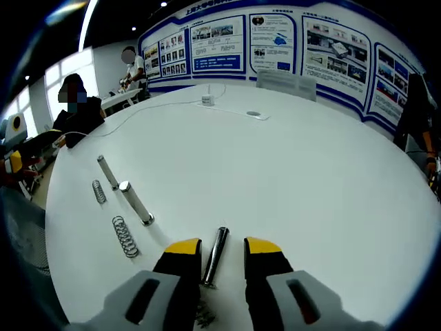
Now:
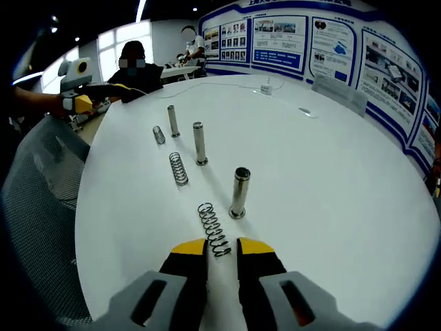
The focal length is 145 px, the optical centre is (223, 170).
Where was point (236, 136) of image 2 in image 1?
[181, 172]
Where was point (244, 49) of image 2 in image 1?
[184, 61]
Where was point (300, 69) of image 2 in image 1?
[241, 69]
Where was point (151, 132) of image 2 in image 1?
[91, 189]
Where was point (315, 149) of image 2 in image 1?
[276, 159]
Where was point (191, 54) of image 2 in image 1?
[132, 76]
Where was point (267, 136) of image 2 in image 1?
[217, 160]
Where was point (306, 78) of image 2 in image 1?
[249, 77]
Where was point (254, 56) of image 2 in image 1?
[194, 65]
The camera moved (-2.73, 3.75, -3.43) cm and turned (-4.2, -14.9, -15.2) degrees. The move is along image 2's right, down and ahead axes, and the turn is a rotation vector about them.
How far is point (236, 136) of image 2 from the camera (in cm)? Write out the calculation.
Match in image 1: (181, 172)
Lens distortion: small
Corrected for the turn = (181, 172) rotated by (4.2, 14.9, 15.2) degrees = (222, 156)
Parallax in y = 156 - 136 = 20 px
Pixels from centre = 156 - 170 = -14 px
Depth = (focal length * move down - pixels from centre * move ahead) / parallax = (145 * 3.75 - (-14) * (-3.43)) / 20 = (543.75 - 48.02) / 20 = 495.73 / 20 = 24.8 cm
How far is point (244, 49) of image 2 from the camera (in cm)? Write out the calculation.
Match in image 1: (184, 61)
Lens distortion: too large to triangulate
Depth ≈ 218.3 cm
